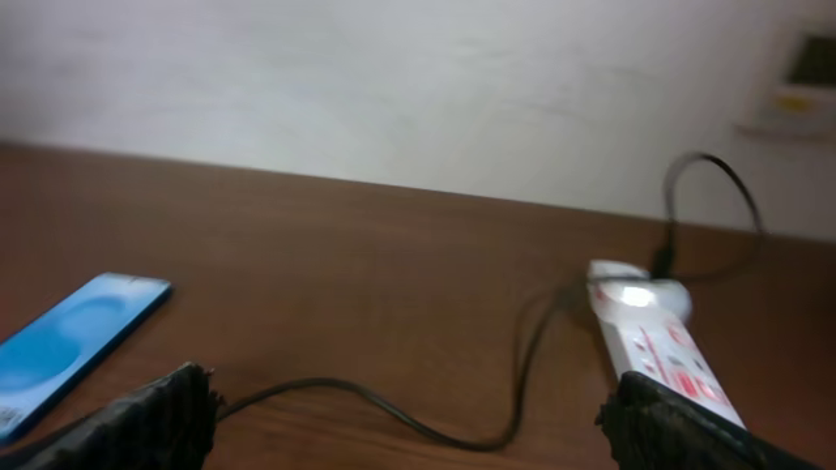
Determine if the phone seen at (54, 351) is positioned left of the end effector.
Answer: yes
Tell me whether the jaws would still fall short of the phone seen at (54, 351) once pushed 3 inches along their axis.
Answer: yes
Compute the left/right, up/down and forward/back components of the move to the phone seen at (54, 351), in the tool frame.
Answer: left by 10.2 inches / down by 5.2 inches / forward by 6.5 inches
